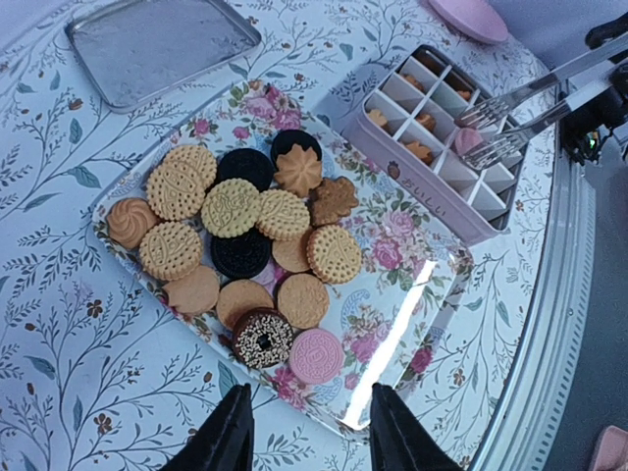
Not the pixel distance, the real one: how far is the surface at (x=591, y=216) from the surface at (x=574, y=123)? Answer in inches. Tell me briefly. The distance separating the surface at (x=591, y=216) and the surface at (x=574, y=123) is roughly 7.1 in.
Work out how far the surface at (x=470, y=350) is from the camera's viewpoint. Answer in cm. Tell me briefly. Seen from the camera, the surface at (x=470, y=350) lies at a depth of 29.4 cm.
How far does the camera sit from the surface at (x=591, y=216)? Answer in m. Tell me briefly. The camera sees the surface at (x=591, y=216) at a depth of 0.435 m.
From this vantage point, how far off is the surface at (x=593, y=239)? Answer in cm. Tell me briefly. The distance between the lens and the surface at (x=593, y=239) is 41.7 cm.
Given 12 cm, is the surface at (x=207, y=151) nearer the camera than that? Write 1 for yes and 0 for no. 0
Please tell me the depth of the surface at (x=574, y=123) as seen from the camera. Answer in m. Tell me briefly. From the lens, the surface at (x=574, y=123) is about 0.470 m away.
